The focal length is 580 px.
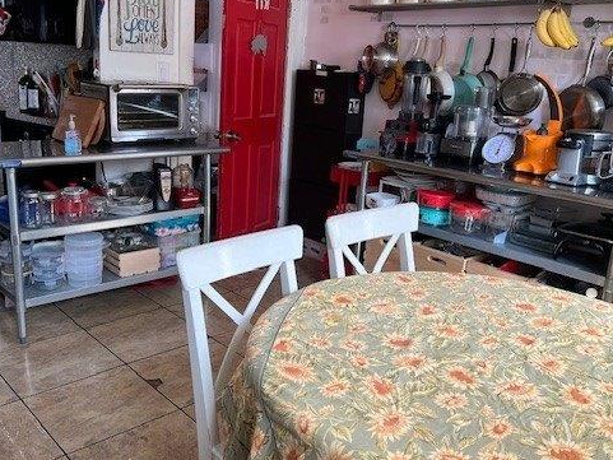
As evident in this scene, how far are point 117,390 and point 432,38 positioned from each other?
9.17 ft

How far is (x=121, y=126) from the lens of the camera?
3060mm

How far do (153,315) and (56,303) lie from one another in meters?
0.59

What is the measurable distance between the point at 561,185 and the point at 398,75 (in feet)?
4.93

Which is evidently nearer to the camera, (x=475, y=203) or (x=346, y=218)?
(x=346, y=218)

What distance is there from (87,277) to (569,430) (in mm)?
2680

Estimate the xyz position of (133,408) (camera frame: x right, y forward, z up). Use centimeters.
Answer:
(-72, 237, -74)

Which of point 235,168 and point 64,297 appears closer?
point 64,297

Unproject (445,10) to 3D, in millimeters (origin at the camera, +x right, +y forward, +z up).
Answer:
(855, 3588, 1355)

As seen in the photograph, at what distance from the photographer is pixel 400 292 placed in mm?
1635

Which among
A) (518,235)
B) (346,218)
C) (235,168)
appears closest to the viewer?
(346,218)

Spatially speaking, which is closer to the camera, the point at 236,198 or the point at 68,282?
the point at 68,282

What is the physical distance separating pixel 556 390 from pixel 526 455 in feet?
0.81

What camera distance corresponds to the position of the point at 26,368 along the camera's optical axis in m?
2.60

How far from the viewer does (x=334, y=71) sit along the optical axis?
13.4ft

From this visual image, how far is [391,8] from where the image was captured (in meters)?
3.67

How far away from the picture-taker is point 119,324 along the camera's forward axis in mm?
3120

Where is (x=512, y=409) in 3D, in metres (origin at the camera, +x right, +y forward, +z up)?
(0.37, 1.07, -0.32)

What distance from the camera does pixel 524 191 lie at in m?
2.78

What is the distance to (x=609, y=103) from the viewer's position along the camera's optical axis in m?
2.93

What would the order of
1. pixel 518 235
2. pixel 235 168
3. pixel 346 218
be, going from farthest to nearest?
pixel 235 168 > pixel 518 235 > pixel 346 218

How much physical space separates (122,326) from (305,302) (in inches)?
74.6

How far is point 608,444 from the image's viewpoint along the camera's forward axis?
986 millimetres
